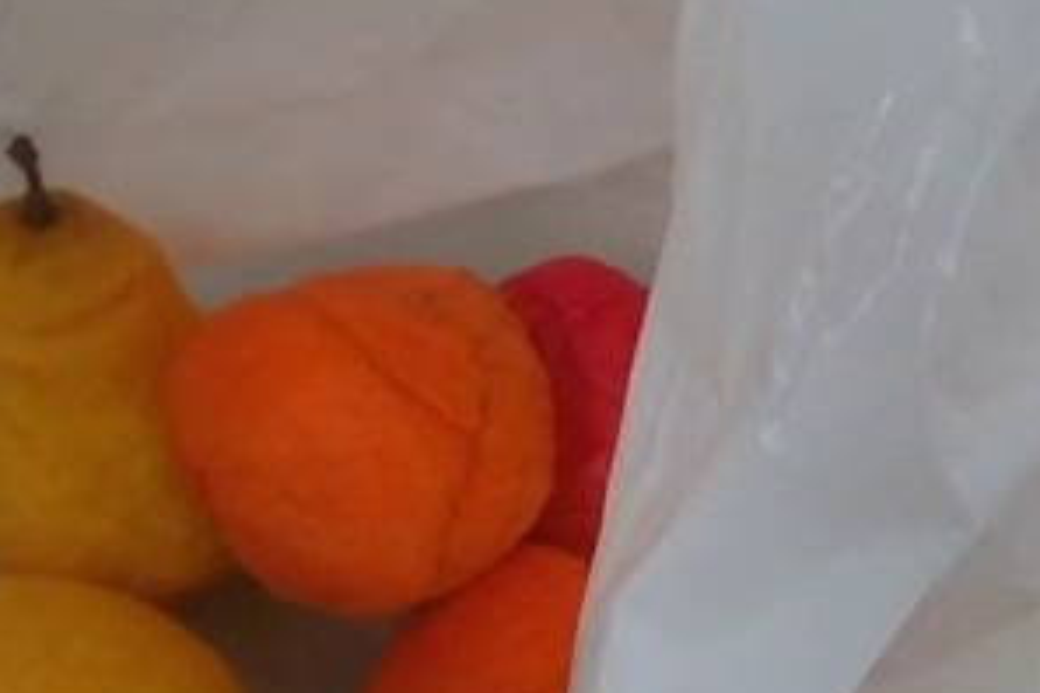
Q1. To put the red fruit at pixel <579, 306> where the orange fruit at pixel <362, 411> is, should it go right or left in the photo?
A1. left

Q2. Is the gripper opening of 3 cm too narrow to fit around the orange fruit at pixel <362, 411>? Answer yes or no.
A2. Yes

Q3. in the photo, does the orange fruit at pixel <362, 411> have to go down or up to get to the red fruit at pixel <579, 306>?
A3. up

